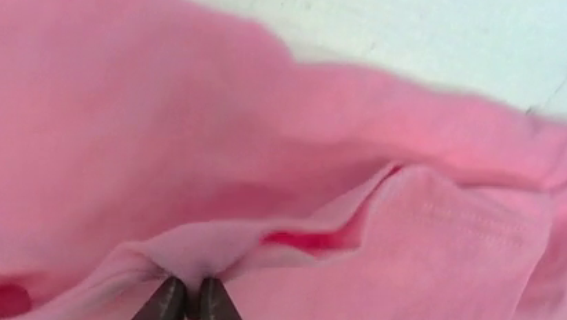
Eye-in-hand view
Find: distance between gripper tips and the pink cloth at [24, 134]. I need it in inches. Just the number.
4.2
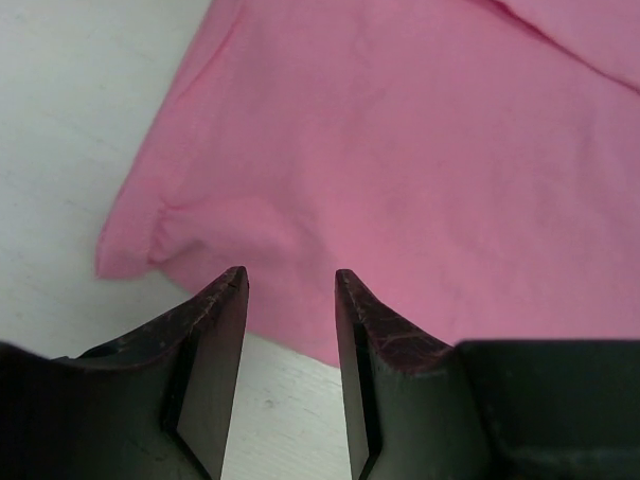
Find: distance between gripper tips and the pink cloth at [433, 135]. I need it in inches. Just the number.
4.2
